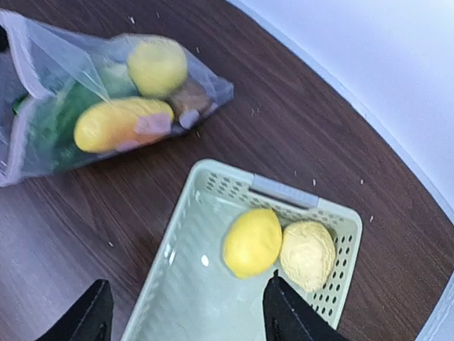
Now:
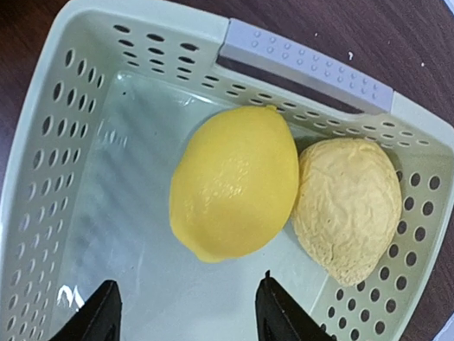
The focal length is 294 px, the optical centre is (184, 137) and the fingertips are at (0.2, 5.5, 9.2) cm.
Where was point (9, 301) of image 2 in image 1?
[150, 290]
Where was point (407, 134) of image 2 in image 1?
[331, 216]
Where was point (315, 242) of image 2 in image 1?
[290, 269]
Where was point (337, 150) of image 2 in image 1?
[298, 225]
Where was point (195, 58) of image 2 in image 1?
[239, 188]
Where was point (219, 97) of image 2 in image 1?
[245, 204]
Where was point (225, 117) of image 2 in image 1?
[248, 213]
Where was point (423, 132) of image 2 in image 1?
[338, 215]
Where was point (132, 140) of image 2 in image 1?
[203, 223]
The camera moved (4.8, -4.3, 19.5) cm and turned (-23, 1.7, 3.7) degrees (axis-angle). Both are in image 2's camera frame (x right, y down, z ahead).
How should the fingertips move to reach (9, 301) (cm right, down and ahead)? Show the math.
Match in image 1: (150, 290)
Lens distortion: too large to triangulate
Estimated depth ~ 10.7 cm
Right of the camera ~ -8.3 cm
Down from the camera ~ 7.8 cm
From the fingertips = (right, down, depth) - fingertips = (-8.3, 7.8, 10.7) - (0.2, 5.5, 9.2) = (-8.5, 2.3, 1.5) cm
Is that point where the fingertips would close? no
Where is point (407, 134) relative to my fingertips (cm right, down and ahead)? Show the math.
Match in image 1: (331, 216)
Lens distortion: too large to triangulate
Estimated depth ~ 12.0 cm
Right of the camera ~ 11.4 cm
Down from the camera ~ -0.1 cm
From the fingertips = (right, down, depth) - fingertips = (11.4, -0.1, 12.0) - (0.2, 5.5, 9.2) = (11.2, -5.6, 2.8) cm
Is that point where the fingertips would close? no
